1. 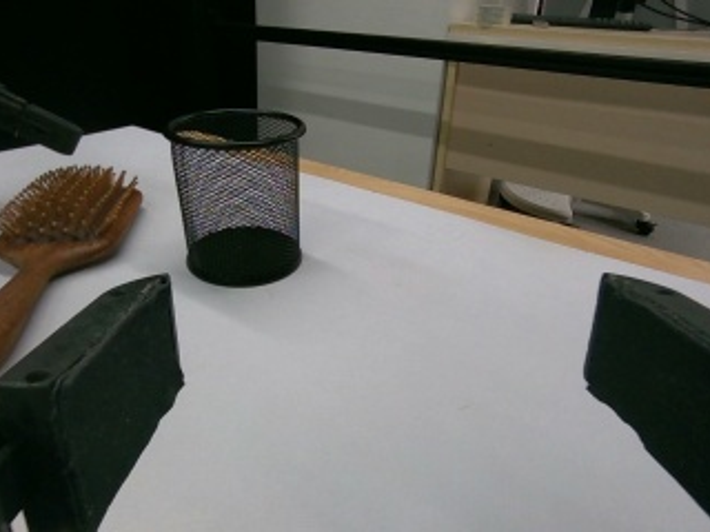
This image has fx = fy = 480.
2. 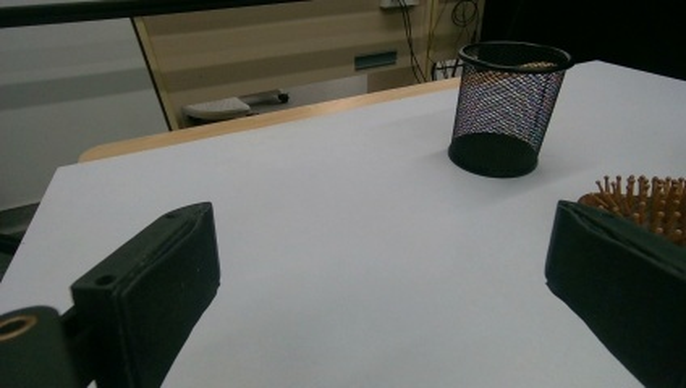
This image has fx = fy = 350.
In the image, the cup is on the right.
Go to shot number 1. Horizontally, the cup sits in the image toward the left.
